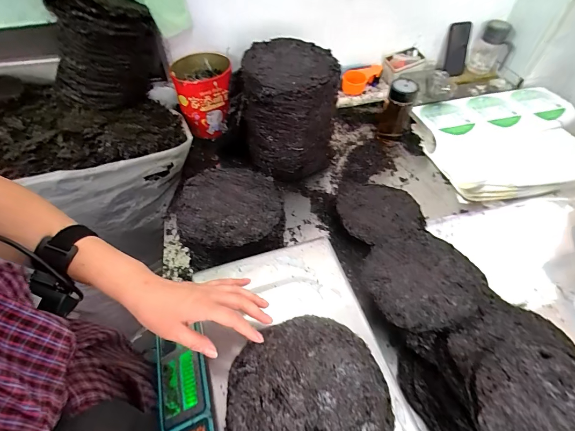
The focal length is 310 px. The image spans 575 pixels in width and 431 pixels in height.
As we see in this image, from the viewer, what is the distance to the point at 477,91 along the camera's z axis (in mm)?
1065

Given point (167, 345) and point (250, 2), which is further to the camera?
point (250, 2)

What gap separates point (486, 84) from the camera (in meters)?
1.088

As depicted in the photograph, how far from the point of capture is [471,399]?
43.1 centimetres

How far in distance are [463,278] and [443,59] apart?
0.954m

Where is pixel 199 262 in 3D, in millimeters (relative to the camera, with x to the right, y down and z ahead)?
(-177, 95, 641)

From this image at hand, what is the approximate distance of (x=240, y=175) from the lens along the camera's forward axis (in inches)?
26.43

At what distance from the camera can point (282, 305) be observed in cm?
46.5

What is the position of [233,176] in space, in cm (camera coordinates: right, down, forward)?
(-11.4, -8.4, 66.8)

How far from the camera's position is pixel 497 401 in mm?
420

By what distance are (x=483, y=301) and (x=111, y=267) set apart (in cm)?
58.3

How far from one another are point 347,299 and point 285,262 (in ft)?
0.368

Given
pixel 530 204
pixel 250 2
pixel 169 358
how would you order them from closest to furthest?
pixel 169 358
pixel 250 2
pixel 530 204

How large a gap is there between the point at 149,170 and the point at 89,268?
42.6 cm

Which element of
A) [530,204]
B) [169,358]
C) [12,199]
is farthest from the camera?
[530,204]

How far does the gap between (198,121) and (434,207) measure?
0.688 metres

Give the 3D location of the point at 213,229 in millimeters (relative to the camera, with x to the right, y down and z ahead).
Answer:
(-137, 27, 586)

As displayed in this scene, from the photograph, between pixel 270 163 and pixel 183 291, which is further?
pixel 270 163

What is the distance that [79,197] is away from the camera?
651 mm

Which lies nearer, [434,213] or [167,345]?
[167,345]

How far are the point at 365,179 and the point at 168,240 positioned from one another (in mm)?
532

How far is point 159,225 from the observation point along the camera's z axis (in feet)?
2.532

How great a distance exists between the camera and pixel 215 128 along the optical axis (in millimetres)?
907
